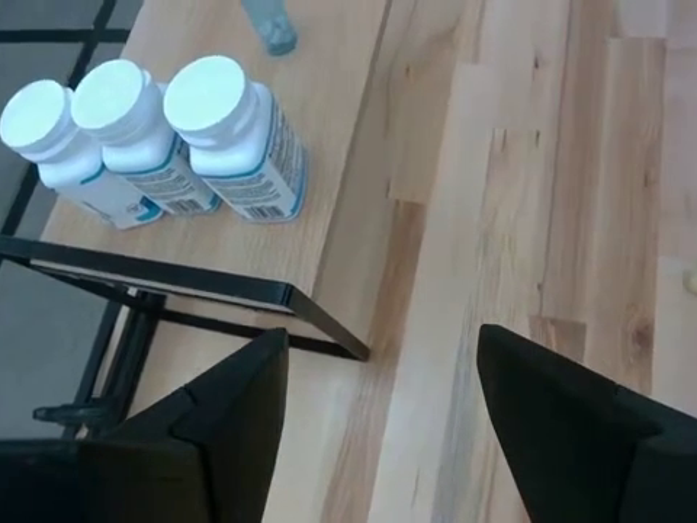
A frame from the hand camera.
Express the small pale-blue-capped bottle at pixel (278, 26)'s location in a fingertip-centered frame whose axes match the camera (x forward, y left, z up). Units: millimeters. (183, 48, 169)
